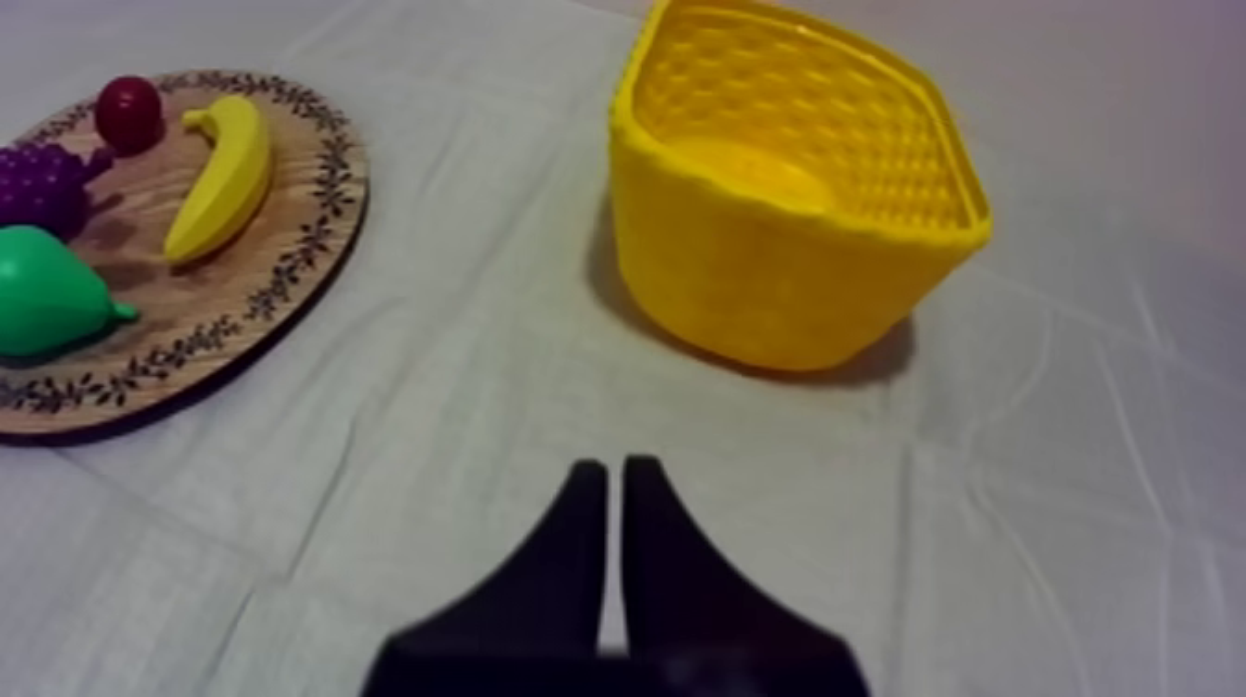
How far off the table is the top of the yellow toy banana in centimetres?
3.6 centimeters

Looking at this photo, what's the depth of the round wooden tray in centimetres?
29.1 centimeters

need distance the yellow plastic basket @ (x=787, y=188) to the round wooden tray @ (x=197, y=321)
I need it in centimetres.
35.5 centimeters

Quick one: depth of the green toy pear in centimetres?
24.4 centimeters

